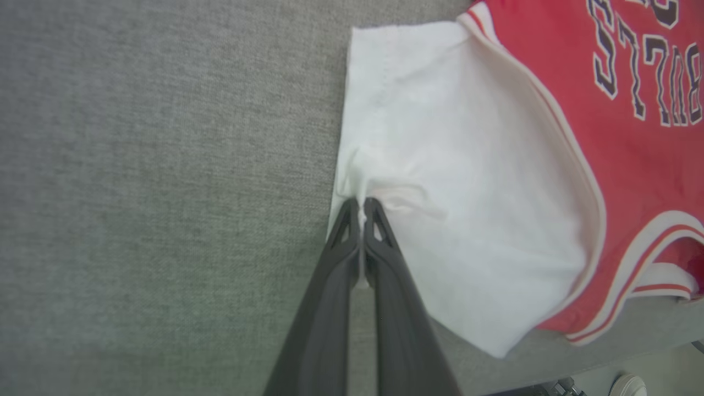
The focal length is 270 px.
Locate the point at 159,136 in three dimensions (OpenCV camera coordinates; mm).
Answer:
(-62, -17, 86)

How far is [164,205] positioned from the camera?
0.09 metres

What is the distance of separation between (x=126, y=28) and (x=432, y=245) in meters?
0.13

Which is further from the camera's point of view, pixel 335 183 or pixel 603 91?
pixel 603 91

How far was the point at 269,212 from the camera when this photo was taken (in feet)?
0.32

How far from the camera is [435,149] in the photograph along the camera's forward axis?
117 millimetres

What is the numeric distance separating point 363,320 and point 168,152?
98 mm

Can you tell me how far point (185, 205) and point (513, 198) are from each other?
0.462 feet

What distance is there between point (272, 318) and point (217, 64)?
0.309 feet

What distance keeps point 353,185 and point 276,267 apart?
0.04 meters

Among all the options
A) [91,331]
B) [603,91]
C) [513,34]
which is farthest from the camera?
[603,91]

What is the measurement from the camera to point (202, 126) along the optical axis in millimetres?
89

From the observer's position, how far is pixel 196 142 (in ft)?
0.29

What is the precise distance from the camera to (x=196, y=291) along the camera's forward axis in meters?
0.09

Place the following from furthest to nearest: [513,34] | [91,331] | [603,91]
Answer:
[603,91] > [513,34] > [91,331]

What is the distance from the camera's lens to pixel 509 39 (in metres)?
0.12

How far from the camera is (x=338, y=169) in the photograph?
0.10 metres

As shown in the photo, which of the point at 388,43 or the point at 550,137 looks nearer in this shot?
the point at 388,43

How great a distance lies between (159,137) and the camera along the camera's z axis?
0.281ft

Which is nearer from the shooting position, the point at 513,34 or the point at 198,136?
the point at 198,136

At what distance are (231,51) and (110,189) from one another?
0.06 meters

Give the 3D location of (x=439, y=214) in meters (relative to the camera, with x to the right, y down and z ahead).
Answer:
(0.039, 0.011, 0.117)

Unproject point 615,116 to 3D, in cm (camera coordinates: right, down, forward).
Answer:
(15.5, -4.2, 15.1)
